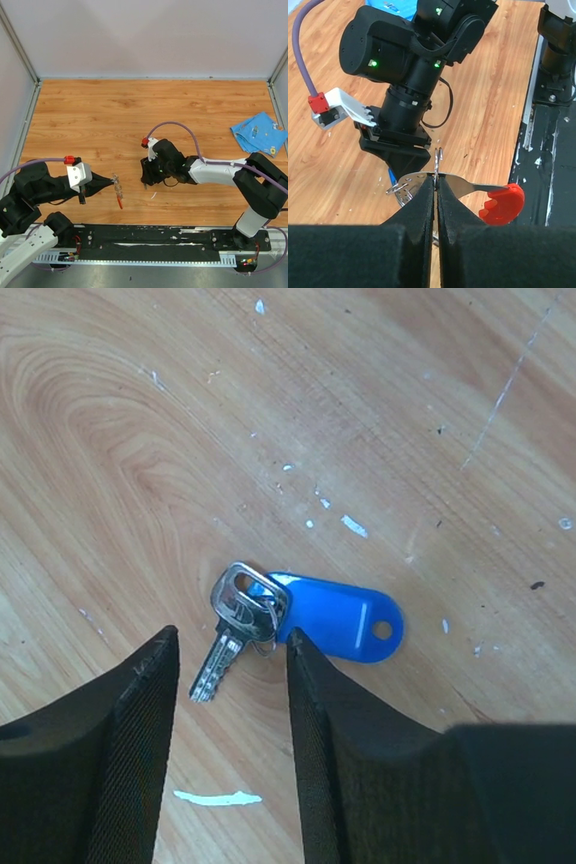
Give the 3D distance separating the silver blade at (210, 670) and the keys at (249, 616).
roughly 2.5cm
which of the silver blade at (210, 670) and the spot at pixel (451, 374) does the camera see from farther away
the silver blade at (210, 670)
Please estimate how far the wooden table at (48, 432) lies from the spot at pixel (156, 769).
roughly 12.9cm
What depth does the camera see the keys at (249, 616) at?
roughly 16.1cm
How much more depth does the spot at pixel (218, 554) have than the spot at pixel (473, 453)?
roughly 2.6cm
